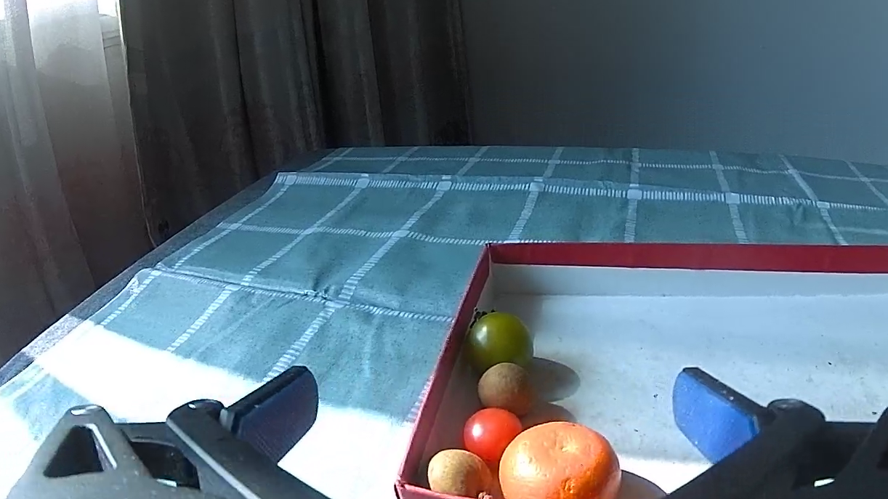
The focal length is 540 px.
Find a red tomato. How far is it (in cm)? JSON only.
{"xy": [492, 429], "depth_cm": 20.6}
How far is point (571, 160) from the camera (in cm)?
57.8
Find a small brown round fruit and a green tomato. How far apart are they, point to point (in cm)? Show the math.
Small brown round fruit: pixel (503, 386), depth ≈ 23.1 cm
Green tomato: pixel (500, 337), depth ≈ 24.9 cm
Gap in the image plane ≈ 1.9 cm
Depth gap = 24.9 - 23.1 = 1.8 cm
Total distance = √(gap in the image plane² + depth gap²) = √(1.9² + 1.8²) = 2.6 cm
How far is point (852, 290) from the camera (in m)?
0.298
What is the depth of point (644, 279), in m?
0.320
